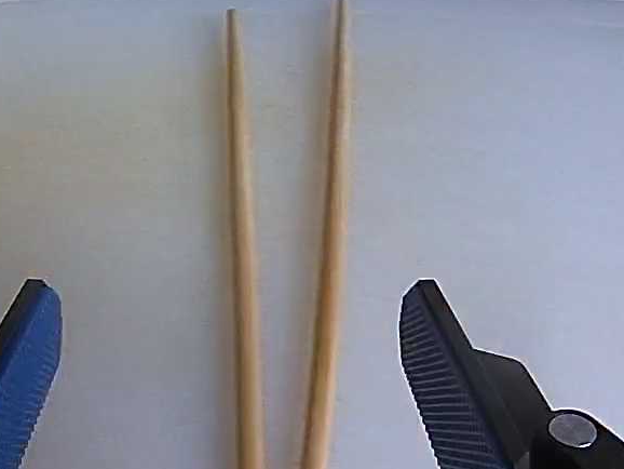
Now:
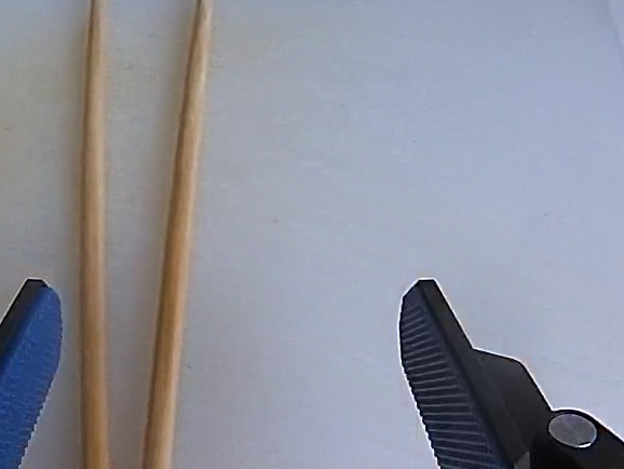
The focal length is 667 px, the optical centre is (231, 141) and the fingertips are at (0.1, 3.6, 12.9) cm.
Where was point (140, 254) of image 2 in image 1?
[292, 295]
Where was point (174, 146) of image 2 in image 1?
[322, 189]
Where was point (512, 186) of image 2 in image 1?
out of view
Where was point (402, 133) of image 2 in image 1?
[529, 182]
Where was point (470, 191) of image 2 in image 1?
[588, 239]
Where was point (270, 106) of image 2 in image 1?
[411, 152]
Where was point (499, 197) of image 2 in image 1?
[613, 245]
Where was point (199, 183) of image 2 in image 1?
[348, 226]
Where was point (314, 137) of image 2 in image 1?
[452, 184]
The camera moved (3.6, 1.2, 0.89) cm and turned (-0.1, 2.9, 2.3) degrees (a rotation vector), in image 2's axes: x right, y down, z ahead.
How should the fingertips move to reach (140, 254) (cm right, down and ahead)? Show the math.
Same point in image 1: (292, 295)
Lens distortion: small
Without the rotation = (292, 295) rotated by (0.1, -2.9, -2.3) degrees = (264, 291)
Parallax in x = 264 - 140 = 124 px
Pixels from centre = 264 - 231 = 33 px
Depth = (focal length * move right - pixels from centre * move ahead) / parallax = (667 * 3.6 - 33 * 0.89) / 124 = (2401.2 - 29.37) / 124 = 2371.83 / 124 = 19.1 cm
Right of the camera = (x - centre x) * depth / focal length = (140 - 231) * 19.1 / 667 = -2.6 cm
Down from the camera = (y - centre y) * depth / focal length = (254 - 141) * 19.1 / 667 = 3.2 cm
Offset = (right, down, depth) - fingertips = (-2.6, 3.2, 19.1) - (0.1, 3.6, 12.9) = (-2.7, -0.4, 6.2) cm
Is that point where the fingertips would close? no
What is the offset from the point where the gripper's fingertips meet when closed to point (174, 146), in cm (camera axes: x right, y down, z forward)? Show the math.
Same point in image 1: (322, 189)
Lens distortion: small
Without the rotation = (322, 189) rotated by (0.1, -2.9, -2.3) degrees = (290, 185)
Parallax in x = 290 - 174 = 116 px
Pixels from centre = 290 - 231 = 59 px
Depth = (focal length * move right - pixels from centre * move ahead) / parallax = (667 * 3.6 - 59 * 0.89) / 116 = (2401.2 - 52.51) / 116 = 2348.69 / 116 = 20.2 cm
Right of the camera = (x - centre x) * depth / focal length = (174 - 231) * 20.2 / 667 = -1.7 cm
Down from the camera = (y - centre y) * depth / focal length = (146 - 141) * 20.2 / 667 = 0.2 cm
Offset = (right, down, depth) - fingertips = (-1.7, 0.2, 20.2) - (0.1, 3.6, 12.9) = (-1.8, -3.4, 7.3) cm
Is that point where the fingertips would close? no
